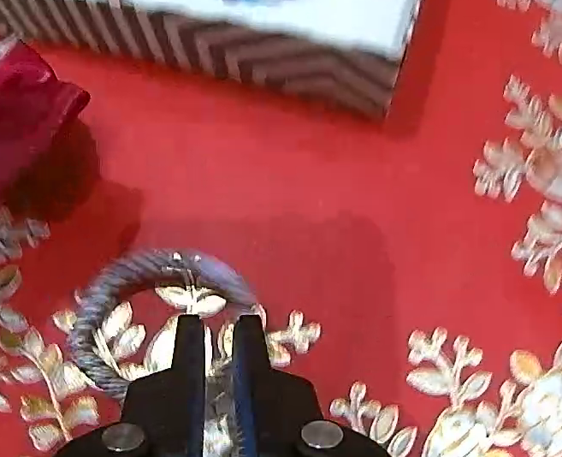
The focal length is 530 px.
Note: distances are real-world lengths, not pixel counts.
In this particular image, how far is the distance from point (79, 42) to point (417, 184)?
15.3cm

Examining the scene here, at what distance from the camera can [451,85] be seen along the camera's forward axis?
0.673 ft

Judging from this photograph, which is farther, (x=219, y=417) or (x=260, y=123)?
(x=260, y=123)

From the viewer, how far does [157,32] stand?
0.19 meters

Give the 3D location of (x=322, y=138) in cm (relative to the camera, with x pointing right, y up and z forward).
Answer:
(1.6, 3.3, 19.5)

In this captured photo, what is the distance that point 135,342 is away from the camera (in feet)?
0.54

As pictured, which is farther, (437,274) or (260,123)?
(260,123)

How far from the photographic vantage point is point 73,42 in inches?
8.27

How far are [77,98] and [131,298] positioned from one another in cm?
6.9

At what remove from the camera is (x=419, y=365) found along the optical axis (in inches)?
6.40

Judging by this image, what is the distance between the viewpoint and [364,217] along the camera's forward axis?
18.3 centimetres

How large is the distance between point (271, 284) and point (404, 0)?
0.462 feet

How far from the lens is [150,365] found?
163mm

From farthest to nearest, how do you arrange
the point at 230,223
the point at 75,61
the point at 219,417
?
the point at 75,61
the point at 230,223
the point at 219,417

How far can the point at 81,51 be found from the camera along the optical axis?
215mm

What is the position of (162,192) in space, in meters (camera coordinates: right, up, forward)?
(-0.043, 0.013, 0.187)

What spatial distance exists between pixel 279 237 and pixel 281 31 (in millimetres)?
69

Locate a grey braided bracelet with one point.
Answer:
(111, 295)

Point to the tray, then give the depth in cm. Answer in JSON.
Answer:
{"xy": [202, 45], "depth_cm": 18.6}
